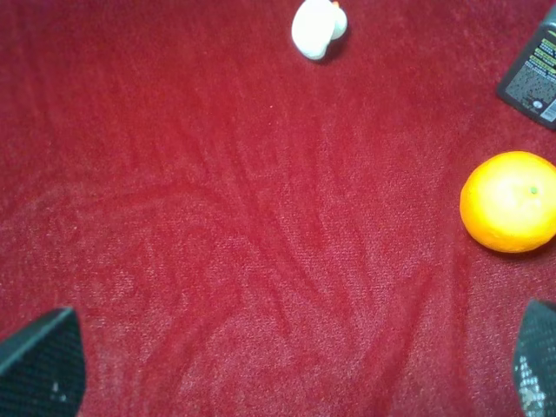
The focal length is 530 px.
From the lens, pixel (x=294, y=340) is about forty-one centimetres away.
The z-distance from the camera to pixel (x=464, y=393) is forty-one centimetres.
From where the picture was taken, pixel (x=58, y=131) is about forty-five centimetres away.
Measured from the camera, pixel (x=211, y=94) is forty-seven centimetres away.
